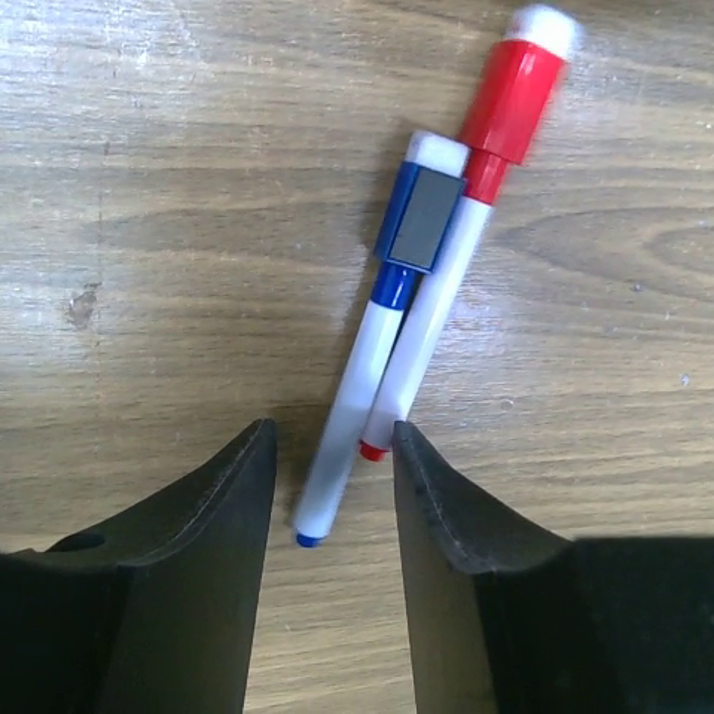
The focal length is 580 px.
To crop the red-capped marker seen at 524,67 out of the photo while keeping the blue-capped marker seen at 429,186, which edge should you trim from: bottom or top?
top
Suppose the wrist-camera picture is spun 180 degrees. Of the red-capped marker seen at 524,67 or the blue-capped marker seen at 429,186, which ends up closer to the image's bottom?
the red-capped marker
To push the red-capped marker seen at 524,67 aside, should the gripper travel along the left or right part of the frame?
right
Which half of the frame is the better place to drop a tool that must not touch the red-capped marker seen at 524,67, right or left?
left
